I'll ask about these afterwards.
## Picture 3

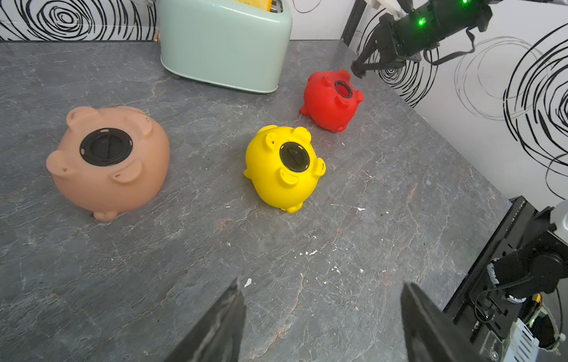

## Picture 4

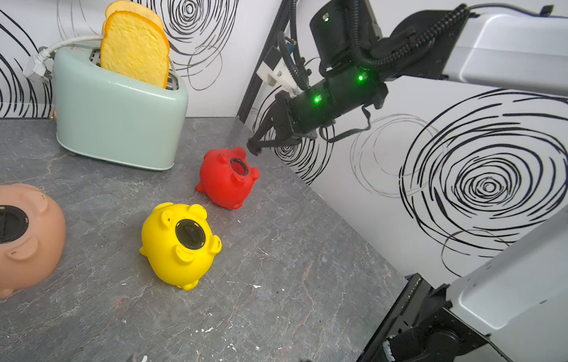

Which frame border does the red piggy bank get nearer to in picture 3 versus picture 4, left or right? right
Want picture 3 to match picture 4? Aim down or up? up
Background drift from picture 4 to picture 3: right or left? right
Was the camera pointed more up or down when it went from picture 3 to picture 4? up
